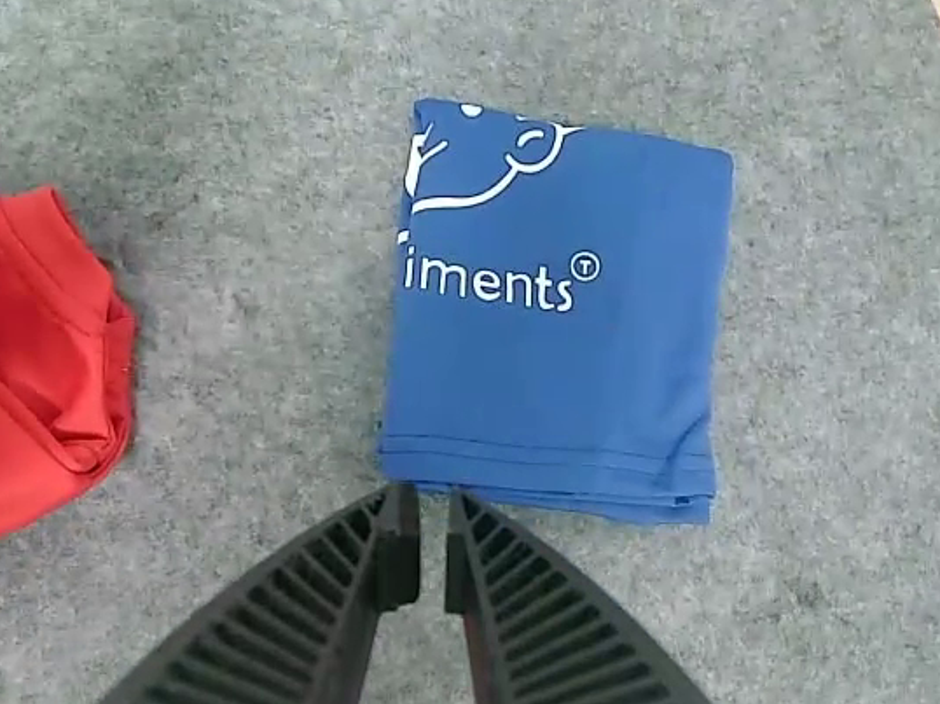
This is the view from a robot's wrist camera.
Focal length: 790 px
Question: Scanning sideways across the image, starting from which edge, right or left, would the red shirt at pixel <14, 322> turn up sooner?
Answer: left

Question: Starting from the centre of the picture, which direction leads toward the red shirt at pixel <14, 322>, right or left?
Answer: left

